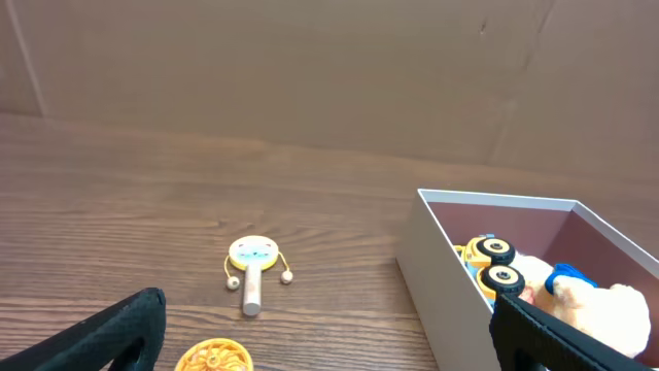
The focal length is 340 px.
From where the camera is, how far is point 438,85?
578 millimetres

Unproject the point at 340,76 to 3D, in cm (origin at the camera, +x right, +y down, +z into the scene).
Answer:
(1.5, -18.5, 56.3)

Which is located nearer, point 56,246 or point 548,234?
point 56,246

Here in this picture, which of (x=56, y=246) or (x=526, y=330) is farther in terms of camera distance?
(x=56, y=246)

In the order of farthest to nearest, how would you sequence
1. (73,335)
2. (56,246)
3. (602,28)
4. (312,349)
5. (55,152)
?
1. (602,28)
2. (55,152)
3. (56,246)
4. (312,349)
5. (73,335)

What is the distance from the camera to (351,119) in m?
0.600

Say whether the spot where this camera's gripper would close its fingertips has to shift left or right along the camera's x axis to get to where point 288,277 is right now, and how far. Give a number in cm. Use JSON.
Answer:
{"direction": "left", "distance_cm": 4.0}

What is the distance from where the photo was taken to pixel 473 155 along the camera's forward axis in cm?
65.1

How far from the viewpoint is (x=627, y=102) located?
2.009ft

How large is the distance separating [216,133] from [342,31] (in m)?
0.279

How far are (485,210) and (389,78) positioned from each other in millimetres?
302

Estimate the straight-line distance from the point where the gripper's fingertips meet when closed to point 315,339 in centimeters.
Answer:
20.5

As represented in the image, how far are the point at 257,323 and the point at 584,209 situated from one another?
1.159 feet

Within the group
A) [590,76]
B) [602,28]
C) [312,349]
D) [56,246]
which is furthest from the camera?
[590,76]

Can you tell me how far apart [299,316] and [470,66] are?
1.622 feet

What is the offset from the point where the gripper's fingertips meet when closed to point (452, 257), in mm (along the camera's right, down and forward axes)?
(96, 22, 167)

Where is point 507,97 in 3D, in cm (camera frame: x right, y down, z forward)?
(31.5, -16.0, 59.6)

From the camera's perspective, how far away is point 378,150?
635mm

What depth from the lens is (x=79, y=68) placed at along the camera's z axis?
534 mm

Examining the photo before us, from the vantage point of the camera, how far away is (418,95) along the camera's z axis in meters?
0.586

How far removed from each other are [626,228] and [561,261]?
23.1 cm

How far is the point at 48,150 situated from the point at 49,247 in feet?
0.773

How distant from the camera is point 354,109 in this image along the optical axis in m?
0.592

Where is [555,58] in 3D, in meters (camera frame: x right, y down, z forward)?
(0.384, -0.220, 0.566)

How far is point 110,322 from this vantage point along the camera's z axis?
7.2 cm

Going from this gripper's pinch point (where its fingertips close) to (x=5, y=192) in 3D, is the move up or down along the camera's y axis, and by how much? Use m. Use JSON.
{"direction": "up", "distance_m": 0.027}

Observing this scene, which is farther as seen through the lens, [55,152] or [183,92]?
[183,92]
